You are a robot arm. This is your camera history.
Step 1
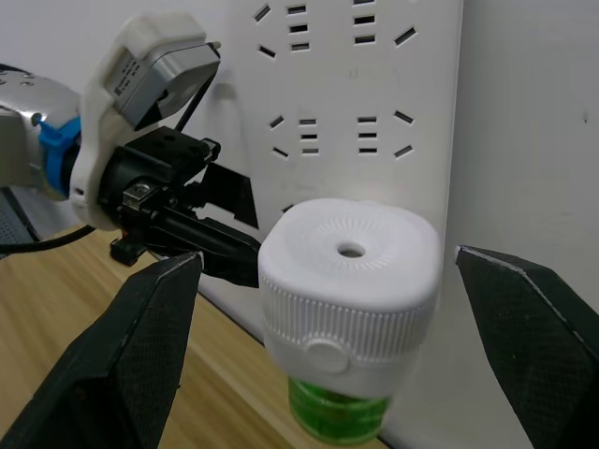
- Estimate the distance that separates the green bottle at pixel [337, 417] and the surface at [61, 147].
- roughly 18.1 centimetres
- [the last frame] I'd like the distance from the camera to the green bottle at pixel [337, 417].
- About 12.5 centimetres from the camera.
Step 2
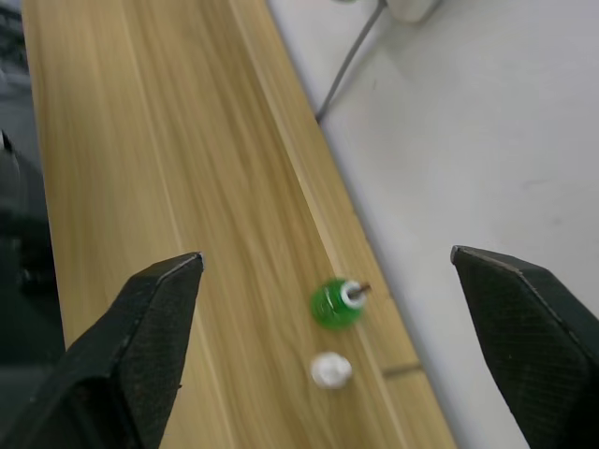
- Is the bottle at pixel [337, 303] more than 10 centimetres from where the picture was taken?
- Yes
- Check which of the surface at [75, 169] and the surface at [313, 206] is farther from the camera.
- Farther: the surface at [313, 206]
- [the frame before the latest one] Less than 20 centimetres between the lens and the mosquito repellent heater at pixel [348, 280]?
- Yes
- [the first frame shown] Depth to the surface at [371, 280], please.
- 10.2 centimetres from the camera.
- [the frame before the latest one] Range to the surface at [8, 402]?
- About 37.2 centimetres.
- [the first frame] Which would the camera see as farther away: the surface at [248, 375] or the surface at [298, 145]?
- The surface at [248, 375], it's more distant.
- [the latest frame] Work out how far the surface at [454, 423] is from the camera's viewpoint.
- Somewhere near 36.4 centimetres.
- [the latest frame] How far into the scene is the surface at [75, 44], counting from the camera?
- The depth is 38.9 centimetres.
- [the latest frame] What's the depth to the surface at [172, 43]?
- 43.2 centimetres, roughly.
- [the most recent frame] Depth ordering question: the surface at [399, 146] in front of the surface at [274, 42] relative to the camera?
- Yes
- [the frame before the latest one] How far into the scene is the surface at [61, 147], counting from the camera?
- 18.5 centimetres, roughly.
